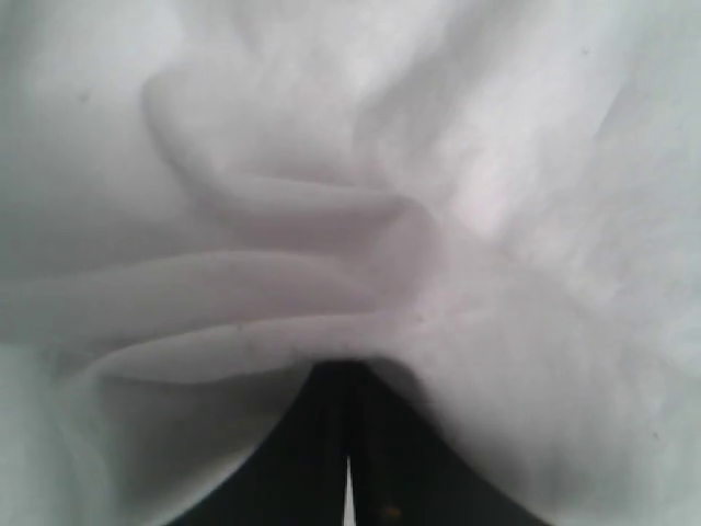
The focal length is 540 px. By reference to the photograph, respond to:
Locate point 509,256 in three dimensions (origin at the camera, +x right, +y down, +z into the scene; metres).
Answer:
(0.033, 0.003, 0.112)

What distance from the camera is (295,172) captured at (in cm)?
10.9

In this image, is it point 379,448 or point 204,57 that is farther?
point 204,57

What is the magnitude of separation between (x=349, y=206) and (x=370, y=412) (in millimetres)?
40

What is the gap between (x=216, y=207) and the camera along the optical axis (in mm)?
109

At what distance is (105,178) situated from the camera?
10.9 centimetres

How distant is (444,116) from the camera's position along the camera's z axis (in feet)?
0.354

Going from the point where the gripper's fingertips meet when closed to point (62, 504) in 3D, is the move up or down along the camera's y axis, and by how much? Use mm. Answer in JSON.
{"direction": "down", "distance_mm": 24}

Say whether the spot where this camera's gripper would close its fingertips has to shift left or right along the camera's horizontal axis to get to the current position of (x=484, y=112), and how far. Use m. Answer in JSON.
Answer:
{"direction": "right", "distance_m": 0.028}

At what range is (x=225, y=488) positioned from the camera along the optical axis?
0.068m

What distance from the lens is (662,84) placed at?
11.0 cm

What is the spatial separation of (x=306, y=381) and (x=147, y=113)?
0.061 m

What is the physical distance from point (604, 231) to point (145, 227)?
9.3 centimetres

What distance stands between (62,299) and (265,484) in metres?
0.067

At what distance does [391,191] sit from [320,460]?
0.178 feet

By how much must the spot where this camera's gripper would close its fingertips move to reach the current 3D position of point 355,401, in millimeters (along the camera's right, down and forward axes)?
(2, -3, -22)

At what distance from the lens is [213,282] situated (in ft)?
0.369

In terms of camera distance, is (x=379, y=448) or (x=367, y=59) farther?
(x=367, y=59)

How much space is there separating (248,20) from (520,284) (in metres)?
0.077

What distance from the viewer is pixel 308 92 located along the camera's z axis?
10.6 cm

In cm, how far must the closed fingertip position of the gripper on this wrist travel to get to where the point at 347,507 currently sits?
2.4

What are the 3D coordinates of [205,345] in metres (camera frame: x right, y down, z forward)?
(-0.030, 0.021, 0.113)

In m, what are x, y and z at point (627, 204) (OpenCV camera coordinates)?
(0.056, -0.008, 0.109)

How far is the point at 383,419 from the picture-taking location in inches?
3.45

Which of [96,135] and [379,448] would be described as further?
[96,135]
